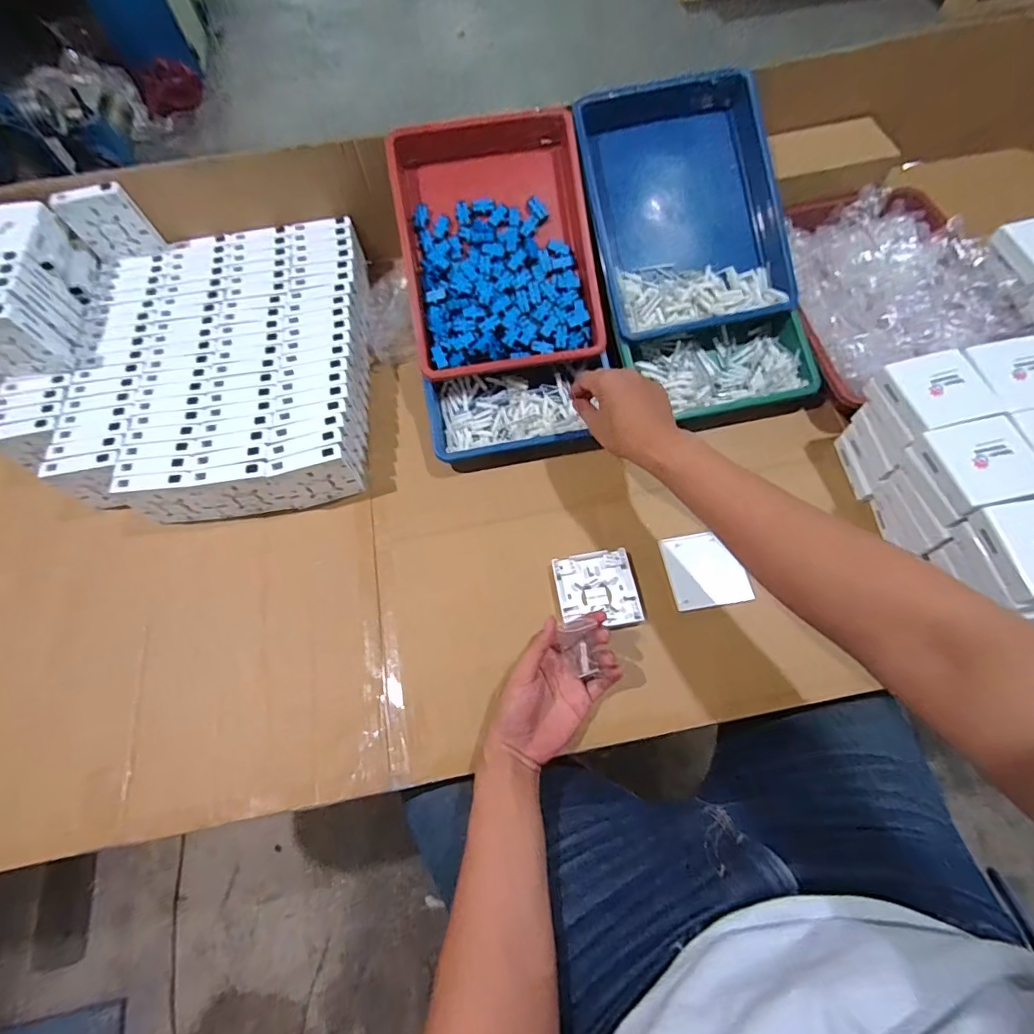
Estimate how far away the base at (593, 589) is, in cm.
56.8
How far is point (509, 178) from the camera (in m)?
0.613
